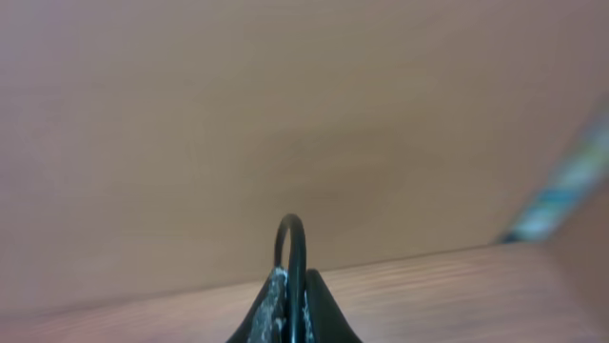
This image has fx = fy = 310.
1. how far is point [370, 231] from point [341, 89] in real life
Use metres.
0.265 metres
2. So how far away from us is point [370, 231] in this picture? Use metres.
0.495 metres
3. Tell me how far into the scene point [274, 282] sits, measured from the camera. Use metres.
0.080 metres
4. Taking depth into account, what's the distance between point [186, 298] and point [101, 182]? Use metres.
0.272 metres
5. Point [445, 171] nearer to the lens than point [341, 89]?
No
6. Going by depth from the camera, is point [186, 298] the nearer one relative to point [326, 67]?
No
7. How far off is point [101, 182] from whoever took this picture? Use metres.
0.362 metres
